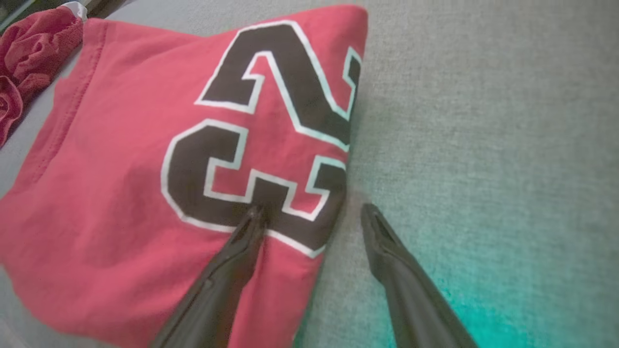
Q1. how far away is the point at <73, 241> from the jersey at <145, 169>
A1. 5.8 cm

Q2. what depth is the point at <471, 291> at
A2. 7.9 cm

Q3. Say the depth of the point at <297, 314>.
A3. 9.0 cm

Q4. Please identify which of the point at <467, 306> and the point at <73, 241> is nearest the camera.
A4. the point at <467, 306>

